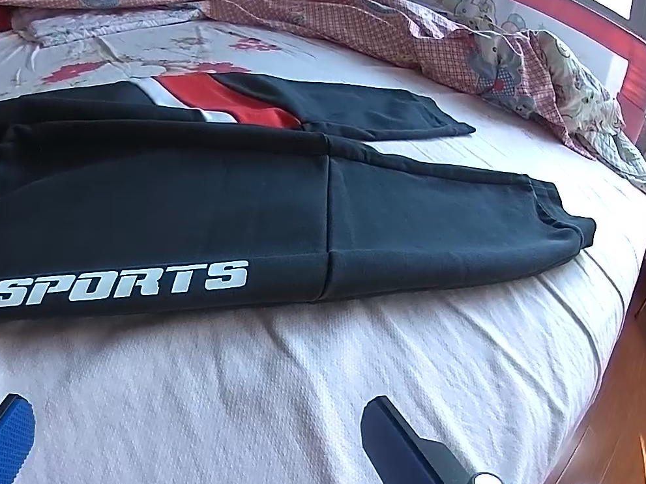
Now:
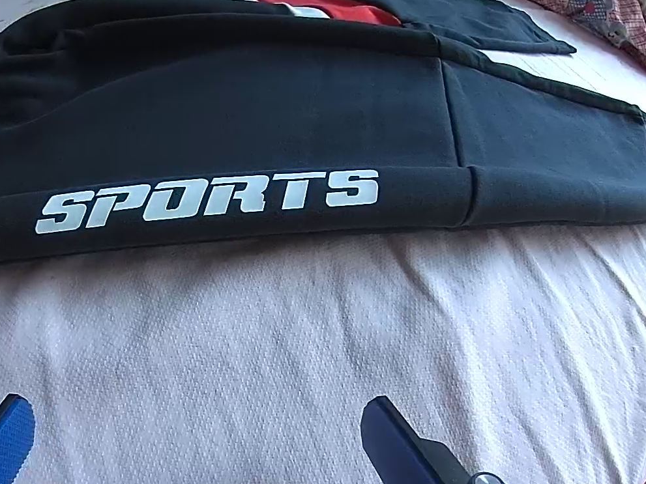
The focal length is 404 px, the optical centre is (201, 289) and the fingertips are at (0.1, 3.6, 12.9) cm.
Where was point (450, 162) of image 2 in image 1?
[319, 248]
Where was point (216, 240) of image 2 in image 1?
[123, 313]
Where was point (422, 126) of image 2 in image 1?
[300, 219]
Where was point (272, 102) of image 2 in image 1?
[178, 202]
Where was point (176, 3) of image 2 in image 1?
[108, 107]
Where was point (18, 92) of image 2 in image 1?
out of view
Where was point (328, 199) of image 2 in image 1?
[207, 284]
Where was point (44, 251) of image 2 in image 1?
out of view
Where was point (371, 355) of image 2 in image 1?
[239, 398]
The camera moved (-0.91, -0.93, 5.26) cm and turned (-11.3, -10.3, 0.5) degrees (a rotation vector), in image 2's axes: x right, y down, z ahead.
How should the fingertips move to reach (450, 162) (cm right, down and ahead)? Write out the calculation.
In image 1: (319, 248)
Lens distortion: too large to triangulate
Depth ≈ 17.1 cm
Right of the camera ≈ 12.8 cm
Down from the camera ≈ -6.5 cm
Offset = (right, down, depth) - fingertips = (12.8, -6.5, 17.1) - (0.1, 3.6, 12.9) = (12.7, -10.1, 4.2) cm
Between the fingers? no
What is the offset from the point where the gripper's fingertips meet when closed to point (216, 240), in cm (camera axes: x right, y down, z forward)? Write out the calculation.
In image 1: (123, 313)
Lens distortion: too large to triangulate
Depth ≈ 15.6 cm
Right of the camera = (x - centre x) · depth / focal length = (216 - 201) · 15.6 / 404 = 0.6 cm
Down from the camera = (y - centre y) · depth / focal length = (240 - 289) · 15.6 / 404 = -1.9 cm
Offset = (right, down, depth) - fingertips = (0.6, -1.9, 15.6) - (0.1, 3.6, 12.9) = (0.5, -5.5, 2.7) cm
Between the fingers? no
